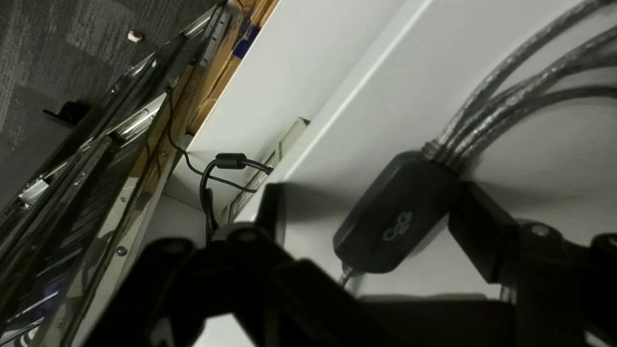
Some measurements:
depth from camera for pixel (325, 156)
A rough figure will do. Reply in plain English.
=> Along the camera's viewing axis, pixel (325, 156) is 16 cm out.
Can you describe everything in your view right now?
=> A black box-shaped cable piece with a light logo sits on a white surface, with several braided grey cables coming out of one end. Dark gripper parts fill the bottom of the view, and another black cable with a thick cylindrical lump hangs near a slotted opening. On the left are metal rails, some wood and a grey patterned carpet below.
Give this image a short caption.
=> A black cable adapter with braided leads near a robot's gripper.
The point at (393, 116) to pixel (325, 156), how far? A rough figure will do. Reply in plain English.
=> The real-world distance between the point at (393, 116) and pixel (325, 156) is approximately 3 cm.
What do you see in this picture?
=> I see a black cable splitter or adapter with several braided cables on a white surface, with my dark gripper in front and metal rails and carpet off to the left.
